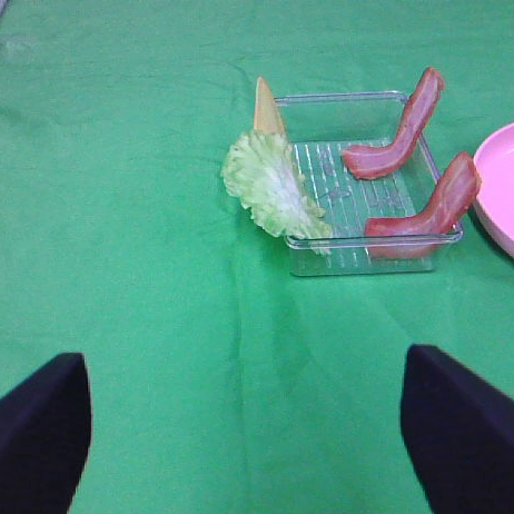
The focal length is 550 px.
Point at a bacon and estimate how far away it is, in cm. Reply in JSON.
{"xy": [369, 161], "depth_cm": 53.0}
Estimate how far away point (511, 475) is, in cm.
7.8
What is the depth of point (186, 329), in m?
0.416
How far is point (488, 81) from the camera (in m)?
0.633
